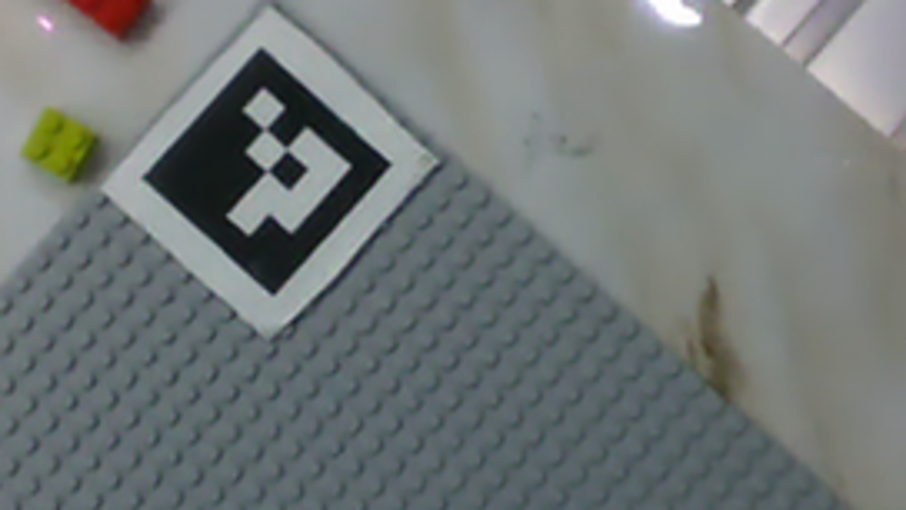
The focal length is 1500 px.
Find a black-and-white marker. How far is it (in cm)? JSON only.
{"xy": [274, 165], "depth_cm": 42.4}
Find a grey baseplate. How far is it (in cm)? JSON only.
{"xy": [444, 478], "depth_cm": 42.2}
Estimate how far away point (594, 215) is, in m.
0.427
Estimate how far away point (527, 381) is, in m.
0.424
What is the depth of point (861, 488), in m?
0.424
